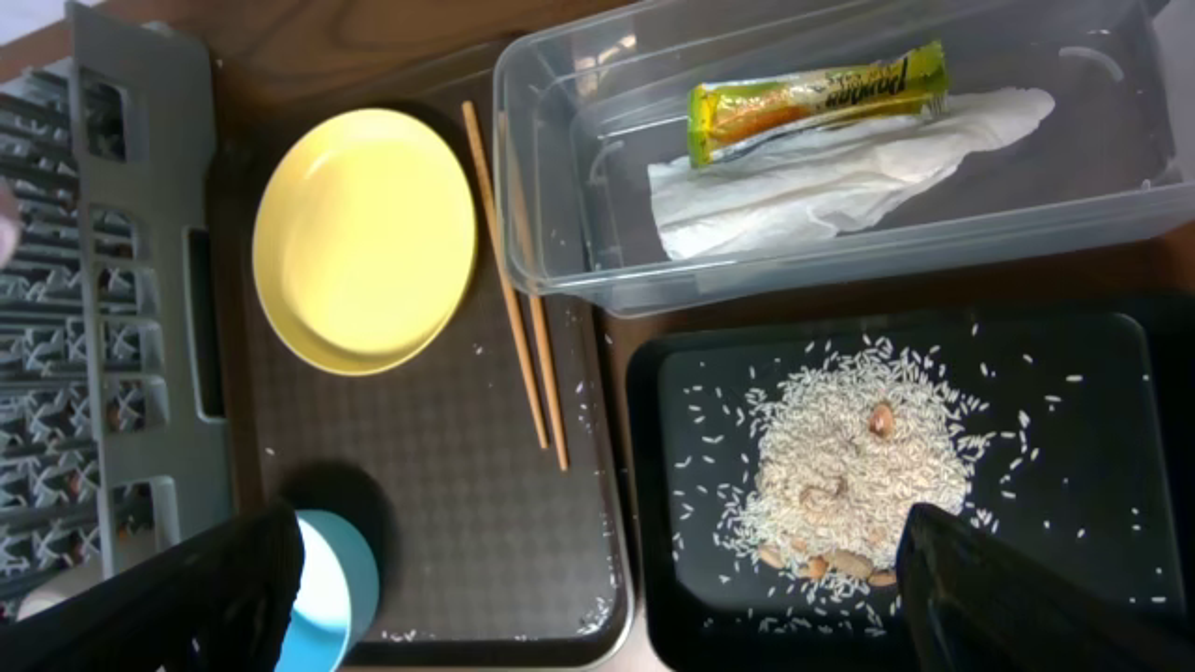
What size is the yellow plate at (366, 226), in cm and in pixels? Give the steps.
Physical size: about 18.5 cm
Opposite edges: (364, 111), (364, 374)
Apparent size = 374 - 111 = 263 px
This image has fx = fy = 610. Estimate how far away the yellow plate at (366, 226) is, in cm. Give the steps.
Depth = focal length * physical size / apparent size = 610 * 18.5 / 263 = 42.9 cm
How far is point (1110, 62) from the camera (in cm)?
30.1
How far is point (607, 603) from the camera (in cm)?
37.4
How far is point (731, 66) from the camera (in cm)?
35.0
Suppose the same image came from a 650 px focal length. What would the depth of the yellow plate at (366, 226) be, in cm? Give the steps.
Depth = focal length * physical size / apparent size = 650 * 18.5 / 263 = 45.7 cm
